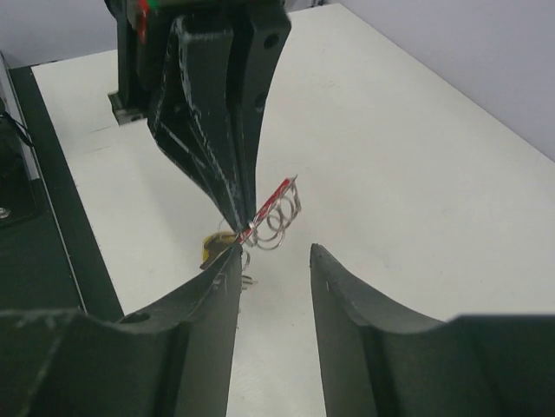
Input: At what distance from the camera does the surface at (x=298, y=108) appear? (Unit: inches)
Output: I'd estimate 23.4 inches.
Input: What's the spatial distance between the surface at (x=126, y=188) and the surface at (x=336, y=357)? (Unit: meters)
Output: They're about 0.440 meters apart.
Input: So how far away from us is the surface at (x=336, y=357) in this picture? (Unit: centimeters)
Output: Roughly 8.7 centimeters.
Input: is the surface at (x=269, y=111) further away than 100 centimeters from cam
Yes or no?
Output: No
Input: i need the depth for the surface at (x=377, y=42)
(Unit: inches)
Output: 30.0 inches or so.
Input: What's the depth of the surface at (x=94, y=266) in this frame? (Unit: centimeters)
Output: Roughly 39.3 centimeters from the viewpoint.
